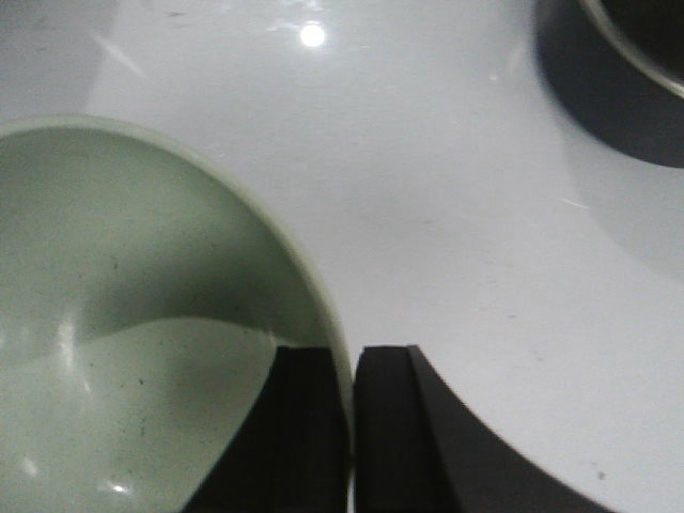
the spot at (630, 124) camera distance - 27.1 cm
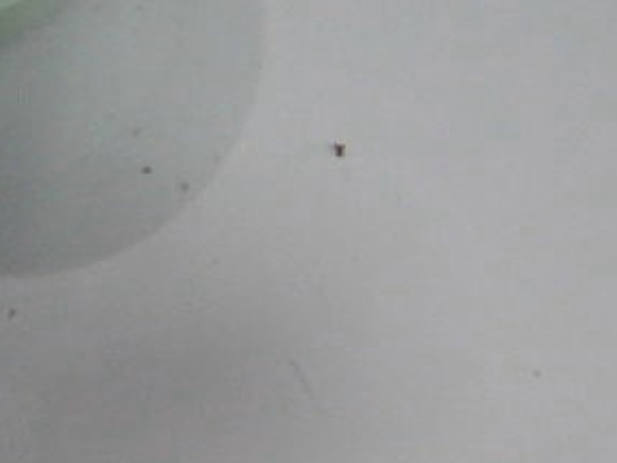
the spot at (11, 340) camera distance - 28.0 cm
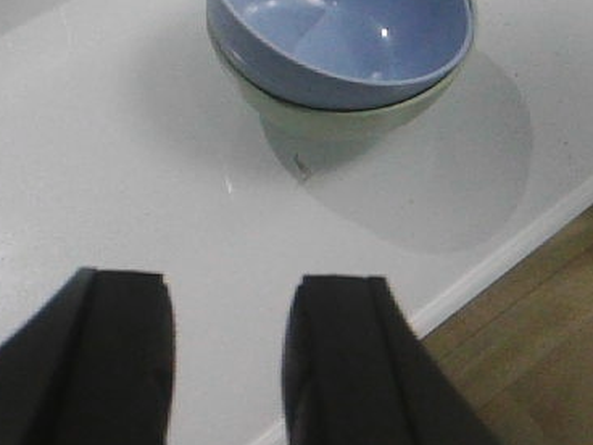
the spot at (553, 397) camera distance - 111.3 cm
